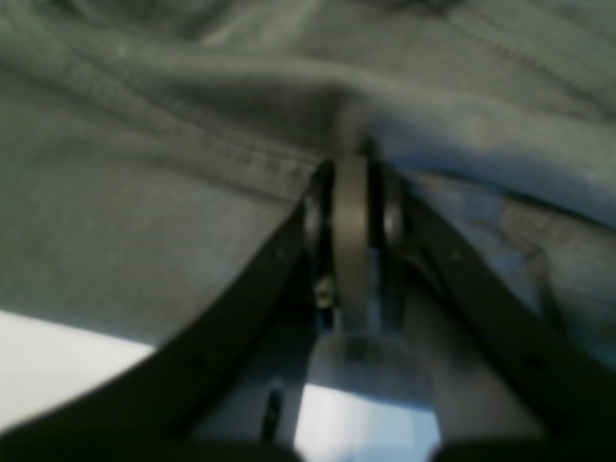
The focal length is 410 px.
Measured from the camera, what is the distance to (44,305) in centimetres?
12.8

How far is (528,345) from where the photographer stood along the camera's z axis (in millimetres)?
57

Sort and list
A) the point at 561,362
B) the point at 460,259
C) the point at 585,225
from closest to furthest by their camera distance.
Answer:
the point at 561,362 → the point at 460,259 → the point at 585,225

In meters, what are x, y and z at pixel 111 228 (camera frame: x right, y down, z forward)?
(-0.056, -0.001, 0.127)

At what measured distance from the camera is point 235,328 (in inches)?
2.60

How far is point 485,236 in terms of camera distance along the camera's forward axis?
11.6cm

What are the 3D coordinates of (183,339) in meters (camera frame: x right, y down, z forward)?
(-0.018, 0.016, 0.065)

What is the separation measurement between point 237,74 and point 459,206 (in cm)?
7.4

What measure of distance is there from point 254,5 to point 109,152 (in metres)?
0.061

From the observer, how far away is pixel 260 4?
12.4 centimetres

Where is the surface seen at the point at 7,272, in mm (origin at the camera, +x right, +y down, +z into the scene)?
(-84, 12, 128)

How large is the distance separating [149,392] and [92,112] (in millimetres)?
103

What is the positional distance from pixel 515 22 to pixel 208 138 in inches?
3.92

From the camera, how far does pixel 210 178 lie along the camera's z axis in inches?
4.94

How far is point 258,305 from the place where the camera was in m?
0.070

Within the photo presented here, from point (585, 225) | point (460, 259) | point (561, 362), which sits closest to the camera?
point (561, 362)

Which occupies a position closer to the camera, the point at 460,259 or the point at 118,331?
the point at 460,259

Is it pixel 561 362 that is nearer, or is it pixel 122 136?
pixel 561 362

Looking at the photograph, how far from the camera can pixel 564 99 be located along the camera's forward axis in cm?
11.5

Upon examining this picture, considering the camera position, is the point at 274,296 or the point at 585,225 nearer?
the point at 274,296

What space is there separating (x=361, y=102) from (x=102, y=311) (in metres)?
0.095

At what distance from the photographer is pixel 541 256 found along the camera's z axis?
112 mm

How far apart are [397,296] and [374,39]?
7.8 centimetres
